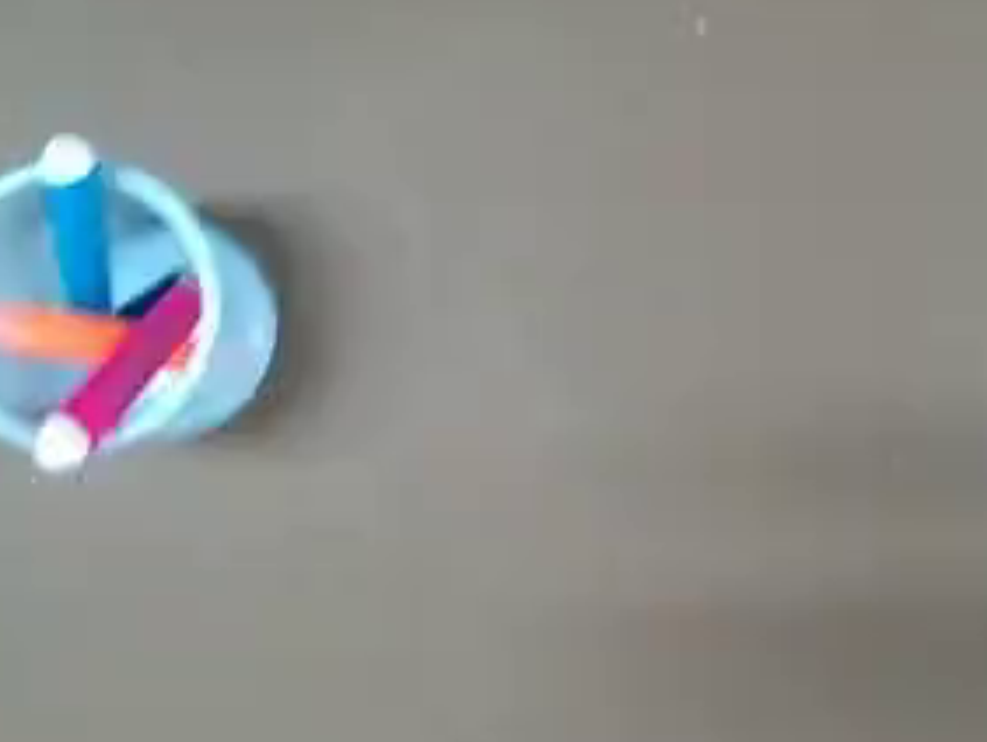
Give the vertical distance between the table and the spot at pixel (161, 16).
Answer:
It's 0.000 m up.
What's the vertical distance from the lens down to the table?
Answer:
It's 0.524 m up.
